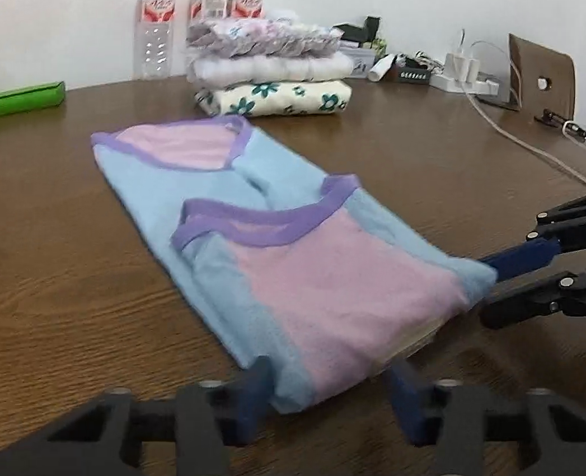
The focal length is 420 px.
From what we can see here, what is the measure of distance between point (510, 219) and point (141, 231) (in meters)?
0.31

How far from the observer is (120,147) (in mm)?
378

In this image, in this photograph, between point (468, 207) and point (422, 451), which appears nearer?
point (422, 451)

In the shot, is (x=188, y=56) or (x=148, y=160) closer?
(x=148, y=160)

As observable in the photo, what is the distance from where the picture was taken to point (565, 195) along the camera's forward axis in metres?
0.42

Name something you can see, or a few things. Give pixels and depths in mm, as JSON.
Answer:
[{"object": "garment", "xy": [281, 242], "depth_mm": 243}, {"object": "wooden table", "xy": [2, 287], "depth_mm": 212}]

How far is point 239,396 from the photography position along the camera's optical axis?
10.1 cm

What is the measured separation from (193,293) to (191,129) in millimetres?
254

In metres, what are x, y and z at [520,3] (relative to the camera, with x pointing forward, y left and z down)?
(0.960, -0.642, -0.707)

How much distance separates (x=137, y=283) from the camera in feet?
0.75

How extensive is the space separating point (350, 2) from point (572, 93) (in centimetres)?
75.9

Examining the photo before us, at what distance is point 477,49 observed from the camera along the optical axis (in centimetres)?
97.6

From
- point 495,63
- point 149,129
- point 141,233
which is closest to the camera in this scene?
point 141,233

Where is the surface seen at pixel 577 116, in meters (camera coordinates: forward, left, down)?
(1.164, -0.968, -0.442)

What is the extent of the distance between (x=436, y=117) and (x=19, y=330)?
61.8 centimetres

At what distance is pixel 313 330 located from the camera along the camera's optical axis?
0.574 feet

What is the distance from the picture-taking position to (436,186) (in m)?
0.38

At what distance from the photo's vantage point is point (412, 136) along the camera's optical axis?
50.9cm
